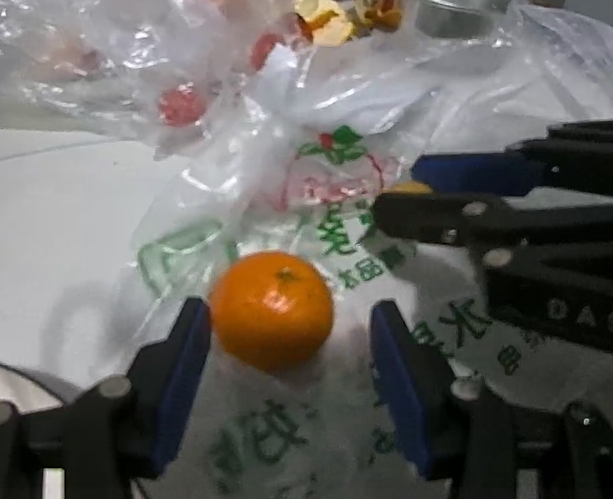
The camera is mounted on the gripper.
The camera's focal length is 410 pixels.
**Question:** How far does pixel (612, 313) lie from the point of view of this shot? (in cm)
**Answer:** Approx. 7.0 cm.

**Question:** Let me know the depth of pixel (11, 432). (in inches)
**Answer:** Approx. 2.4 in.

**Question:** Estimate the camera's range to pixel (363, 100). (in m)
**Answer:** Approx. 0.177 m.

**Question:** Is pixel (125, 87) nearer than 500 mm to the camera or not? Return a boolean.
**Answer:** True

